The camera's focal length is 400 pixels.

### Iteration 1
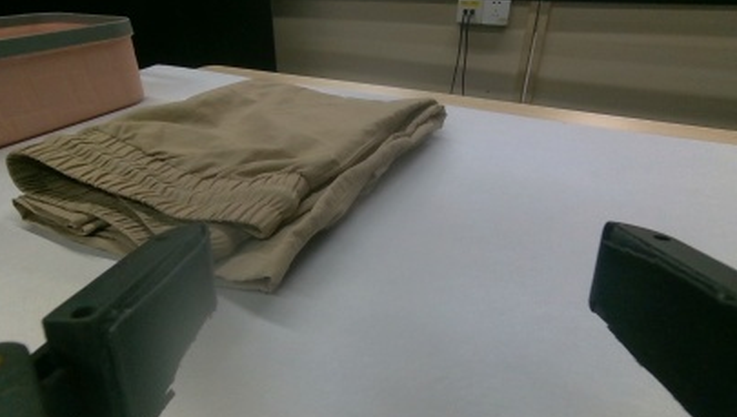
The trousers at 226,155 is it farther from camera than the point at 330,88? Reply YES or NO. NO
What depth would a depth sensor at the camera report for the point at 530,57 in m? 1.366 metres
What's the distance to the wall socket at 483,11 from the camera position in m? 1.333 metres

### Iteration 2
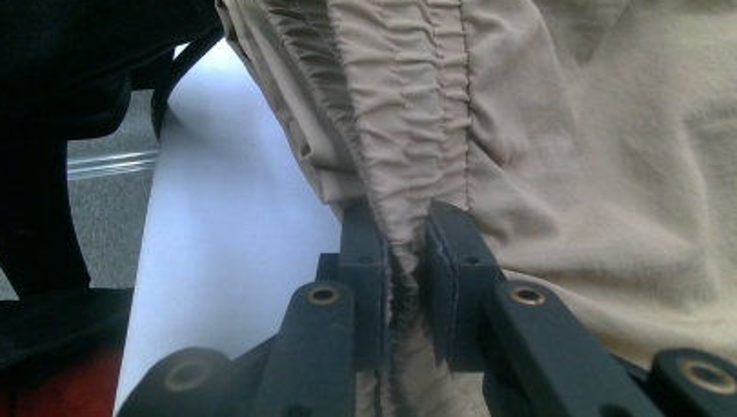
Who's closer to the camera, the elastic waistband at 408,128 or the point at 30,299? the elastic waistband at 408,128
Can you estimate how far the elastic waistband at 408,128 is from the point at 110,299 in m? 0.375 metres
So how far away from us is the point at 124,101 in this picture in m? 0.292 metres
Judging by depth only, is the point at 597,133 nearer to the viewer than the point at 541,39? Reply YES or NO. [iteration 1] YES
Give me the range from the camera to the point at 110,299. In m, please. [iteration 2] 0.363 metres
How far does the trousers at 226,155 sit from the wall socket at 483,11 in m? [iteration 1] 1.320 metres
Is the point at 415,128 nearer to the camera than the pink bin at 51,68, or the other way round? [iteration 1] the point at 415,128
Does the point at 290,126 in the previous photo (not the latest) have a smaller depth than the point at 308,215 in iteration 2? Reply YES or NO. NO
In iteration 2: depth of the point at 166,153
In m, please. 0.271 metres
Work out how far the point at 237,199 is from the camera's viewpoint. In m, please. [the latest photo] 0.248 metres
